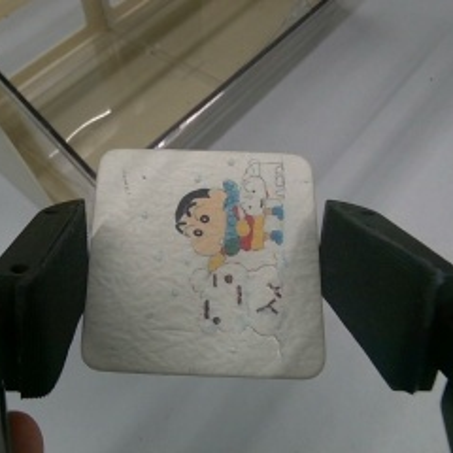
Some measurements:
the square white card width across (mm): 51
